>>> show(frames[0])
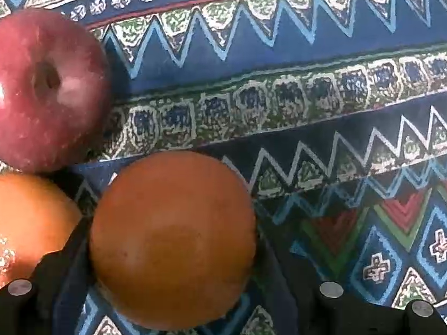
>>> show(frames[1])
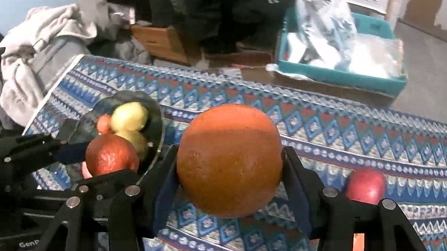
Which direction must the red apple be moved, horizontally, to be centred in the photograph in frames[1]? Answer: left
